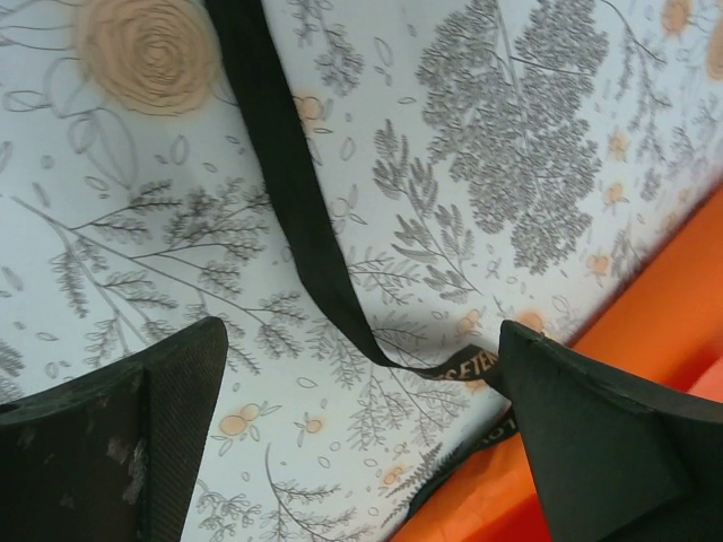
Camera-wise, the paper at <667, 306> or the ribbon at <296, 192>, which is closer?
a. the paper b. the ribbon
b

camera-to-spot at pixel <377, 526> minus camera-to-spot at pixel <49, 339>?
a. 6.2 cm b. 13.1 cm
b

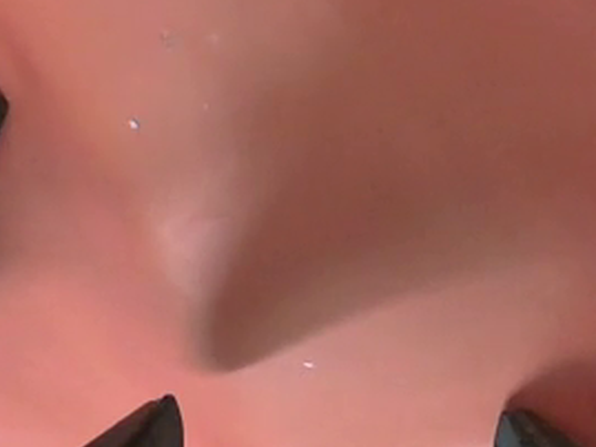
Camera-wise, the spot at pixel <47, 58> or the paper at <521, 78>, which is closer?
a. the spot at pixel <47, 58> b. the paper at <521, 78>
b

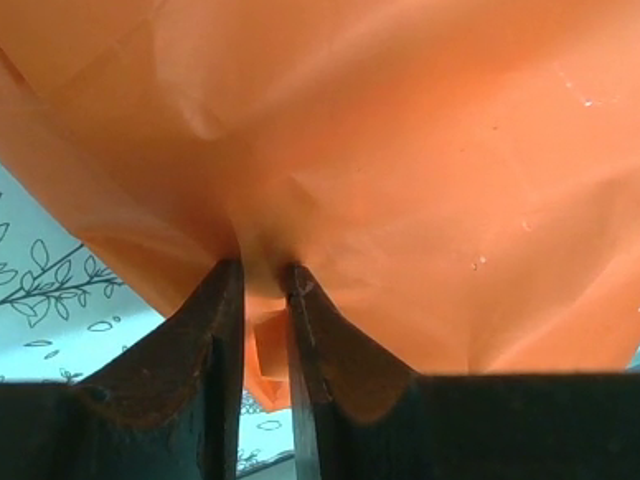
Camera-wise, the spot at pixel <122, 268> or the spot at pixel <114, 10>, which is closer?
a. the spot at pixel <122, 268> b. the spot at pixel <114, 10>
b

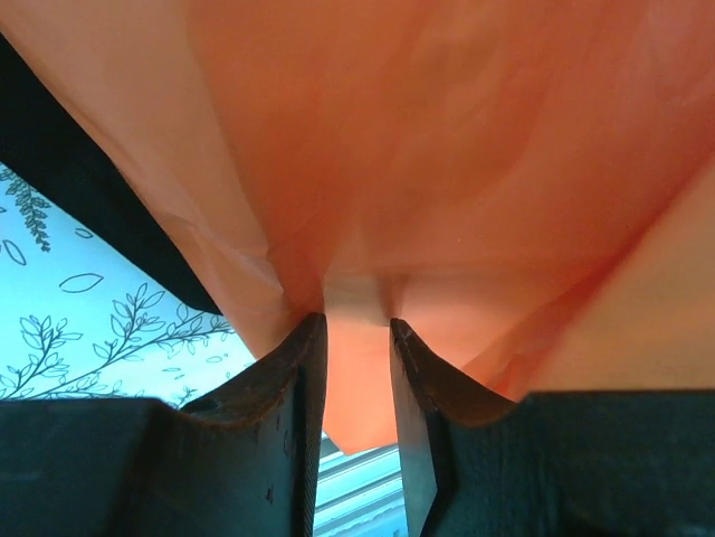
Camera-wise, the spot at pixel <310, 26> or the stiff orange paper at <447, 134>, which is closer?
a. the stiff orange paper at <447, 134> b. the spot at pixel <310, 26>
b

